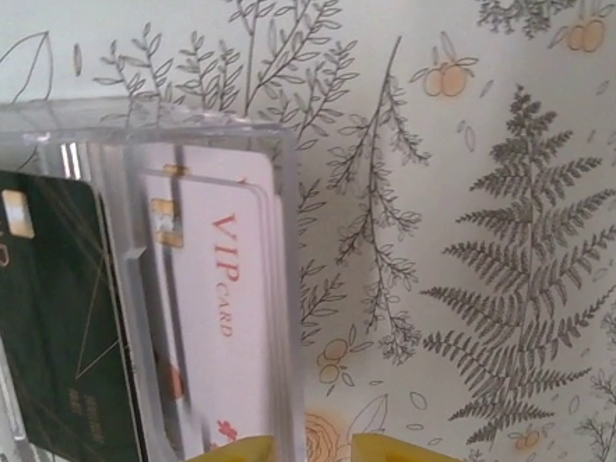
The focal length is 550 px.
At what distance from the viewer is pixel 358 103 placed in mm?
178

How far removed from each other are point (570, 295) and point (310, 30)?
0.531 ft

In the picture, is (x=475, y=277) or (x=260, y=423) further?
(x=475, y=277)

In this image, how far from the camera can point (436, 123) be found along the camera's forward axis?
0.623ft

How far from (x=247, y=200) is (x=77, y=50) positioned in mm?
73

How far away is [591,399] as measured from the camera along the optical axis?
266 millimetres

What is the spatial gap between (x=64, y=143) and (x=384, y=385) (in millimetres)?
155

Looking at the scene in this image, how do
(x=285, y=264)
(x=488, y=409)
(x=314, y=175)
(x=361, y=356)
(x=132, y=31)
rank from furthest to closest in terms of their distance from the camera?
(x=488, y=409), (x=361, y=356), (x=314, y=175), (x=132, y=31), (x=285, y=264)

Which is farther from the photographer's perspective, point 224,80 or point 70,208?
point 224,80

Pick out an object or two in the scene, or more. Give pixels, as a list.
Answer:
- clear plastic box (123, 127)

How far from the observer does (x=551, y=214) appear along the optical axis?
0.220 metres

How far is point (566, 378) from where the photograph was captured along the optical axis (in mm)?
255

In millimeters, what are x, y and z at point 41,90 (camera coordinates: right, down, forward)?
(-72, -38, 147)

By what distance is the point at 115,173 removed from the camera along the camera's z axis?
0.369 ft

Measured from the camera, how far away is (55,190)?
118 mm

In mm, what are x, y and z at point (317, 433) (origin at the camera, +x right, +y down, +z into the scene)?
(4, 81, 214)

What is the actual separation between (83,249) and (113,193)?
0.053ft

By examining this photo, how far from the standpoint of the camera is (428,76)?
183 mm
